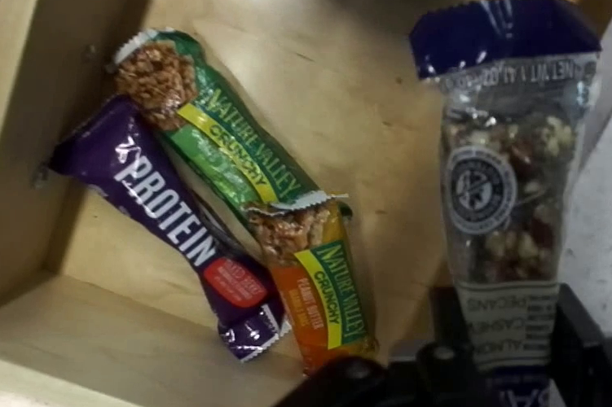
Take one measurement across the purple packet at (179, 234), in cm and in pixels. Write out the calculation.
Actual span ≈ 14.4 cm
Endpoints: (83, 126), (274, 342)
Span in pixels = √((274 − 83)² + (342 − 126)²) = 288 px
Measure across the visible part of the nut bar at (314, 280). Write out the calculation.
Actual span ≈ 3.7 cm
Endpoints: (280, 289), (352, 270)
Span in pixels = √((352 − 280)² + (289 − 270)²) = 74 px
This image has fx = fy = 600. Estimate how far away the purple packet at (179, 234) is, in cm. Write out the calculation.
Distance from the camera = focal length × actual span / span in pixels = 600 × 14.4 / 288 = 30.0 cm
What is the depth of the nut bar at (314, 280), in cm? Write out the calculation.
Distance from the camera = focal length × actual span / span in pixels = 600 × 3.7 / 74 = 30.0 cm
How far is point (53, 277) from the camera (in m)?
0.319
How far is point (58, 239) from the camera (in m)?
0.319
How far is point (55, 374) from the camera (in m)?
0.250
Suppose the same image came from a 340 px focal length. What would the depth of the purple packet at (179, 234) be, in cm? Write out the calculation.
Distance from the camera = focal length × actual span / span in pixels = 340 × 14.4 / 288 = 17.0 cm
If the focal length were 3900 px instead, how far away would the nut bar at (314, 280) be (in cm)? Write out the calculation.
Distance from the camera = focal length × actual span / span in pixels = 3900 × 3.7 / 74 = 195.0 cm
